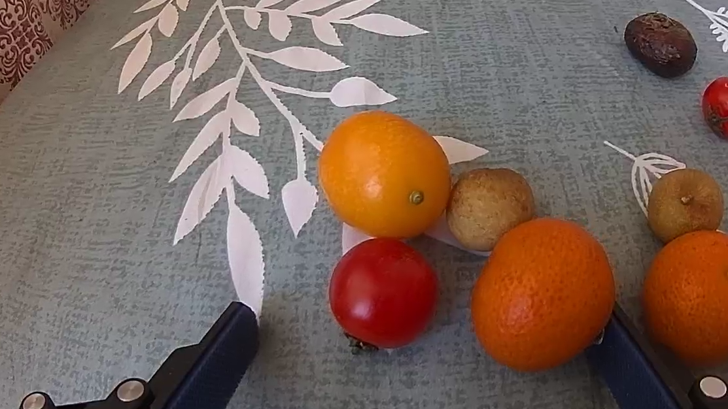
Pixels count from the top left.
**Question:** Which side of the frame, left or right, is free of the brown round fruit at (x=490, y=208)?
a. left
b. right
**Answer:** a

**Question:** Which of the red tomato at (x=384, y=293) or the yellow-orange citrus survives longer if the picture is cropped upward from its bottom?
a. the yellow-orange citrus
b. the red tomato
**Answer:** a

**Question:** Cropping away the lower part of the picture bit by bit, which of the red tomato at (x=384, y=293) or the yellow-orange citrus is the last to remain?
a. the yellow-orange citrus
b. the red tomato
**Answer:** a

